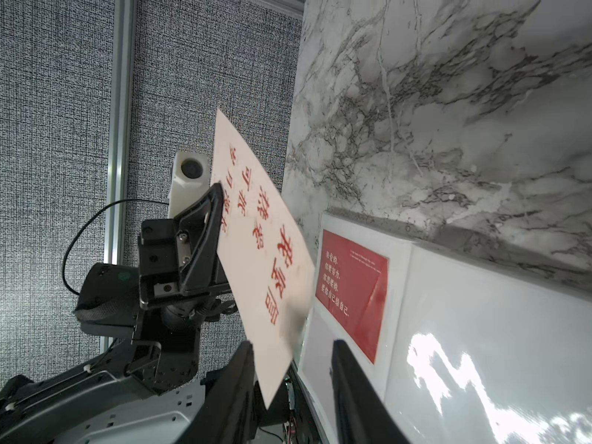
Estimate the camera's range to the open photo album at (x=524, y=345). [m] Format: JSON
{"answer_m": 0.135}
How far away from the viewer does the surface at (x=525, y=230) sit? [m] Format: JSON
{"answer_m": 0.147}
how far away is the surface at (x=218, y=383) from the camera in this shot
[m] Format: JSON
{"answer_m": 0.074}
Verify: the surface at (x=51, y=204) has smaller depth from the camera than the surface at (x=180, y=414). Format: JSON
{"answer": false}
Is the surface at (x=238, y=404) out past 0.04 meters from the camera? Format: JSON
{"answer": true}
depth of the surface at (x=123, y=189)
[m] Format: JSON
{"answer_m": 0.583}
need distance the surface at (x=525, y=230) to the open photo album at (x=524, y=345)
[m] Format: JSON
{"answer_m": 0.059}
